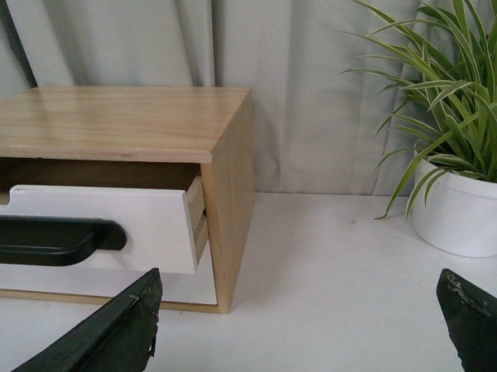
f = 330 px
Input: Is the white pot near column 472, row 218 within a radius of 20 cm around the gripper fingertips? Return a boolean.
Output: false
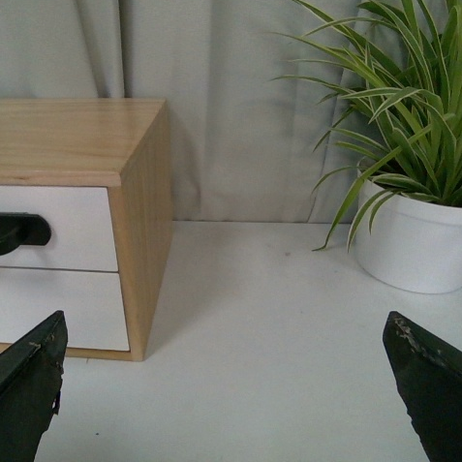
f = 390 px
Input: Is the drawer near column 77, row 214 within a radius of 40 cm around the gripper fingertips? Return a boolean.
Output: true
